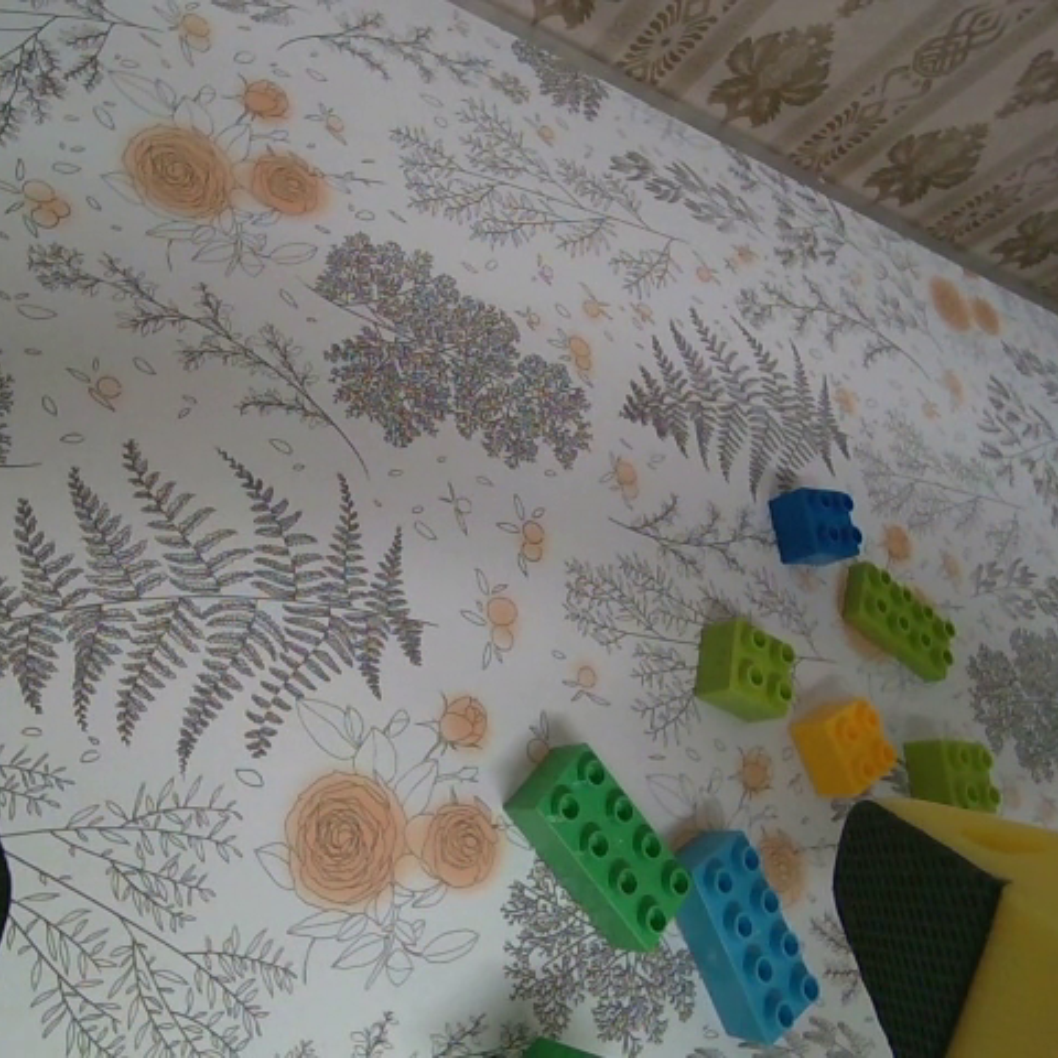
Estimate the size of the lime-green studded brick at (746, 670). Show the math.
Physical size ≈ 4.0 cm
Edge pixels: (741, 719), (751, 623)
Apparent size = √((751 − 741)² + (719 − 623)²) = 97 px
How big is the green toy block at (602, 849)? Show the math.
Physical size ≈ 6.7 cm
Edge pixels: (538, 766), (663, 929)
Apparent size = √((663 − 538)² + (929 − 766)²) = 205 px
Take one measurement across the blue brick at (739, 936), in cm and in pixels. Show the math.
Physical size ≈ 3.4 cm
Edge pixels: (695, 957), (781, 917)
Apparent size = √((781 − 695)² + (957 − 917)²) = 95 px
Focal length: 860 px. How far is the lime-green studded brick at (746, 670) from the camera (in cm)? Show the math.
Distance from the camera = focal length × physical size ÷ apparent size = 860 × 4.0 ÷ 97 = 35.5 cm
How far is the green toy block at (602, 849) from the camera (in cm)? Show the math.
Distance from the camera = focal length × physical size ÷ apparent size = 860 × 6.7 ÷ 205 = 28.1 cm
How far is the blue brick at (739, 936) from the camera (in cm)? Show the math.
Distance from the camera = focal length × physical size ÷ apparent size = 860 × 3.4 ÷ 95 = 30.8 cm
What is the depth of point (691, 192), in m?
0.46
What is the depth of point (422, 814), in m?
0.28
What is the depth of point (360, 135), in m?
0.36
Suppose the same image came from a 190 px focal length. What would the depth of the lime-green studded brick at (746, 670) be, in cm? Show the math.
Distance from the camera = focal length × physical size ÷ apparent size = 190 × 4.0 ÷ 97 = 7.8 cm
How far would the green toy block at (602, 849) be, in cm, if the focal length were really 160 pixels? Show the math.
Distance from the camera = focal length × physical size ÷ apparent size = 160 × 6.7 ÷ 205 = 5.2 cm
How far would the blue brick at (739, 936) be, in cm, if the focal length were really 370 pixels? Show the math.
Distance from the camera = focal length × physical size ÷ apparent size = 370 × 3.4 ÷ 95 = 13.2 cm
